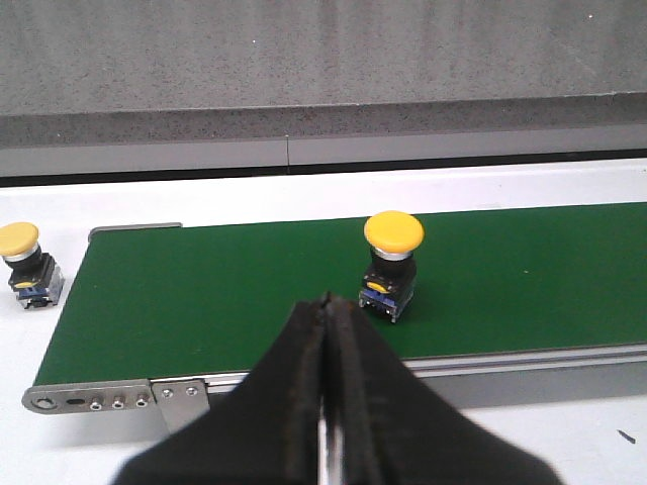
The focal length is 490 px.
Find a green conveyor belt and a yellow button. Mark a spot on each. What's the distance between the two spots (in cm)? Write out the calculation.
Green conveyor belt: at (192, 300), depth ≈ 37.2 cm
Yellow button: at (394, 231), depth ≈ 32.3 cm
Gap in the image plane ≈ 15.4 cm
Depth gap = 37.2 - 32.3 = 4.9 cm
Distance = sqrt(gap in the image plane^2 + depth gap^2) = sqrt(15.4^2 + 4.9^2) = 16.2 cm
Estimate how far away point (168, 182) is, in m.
0.599
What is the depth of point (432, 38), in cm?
69.5
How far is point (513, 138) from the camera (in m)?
0.606
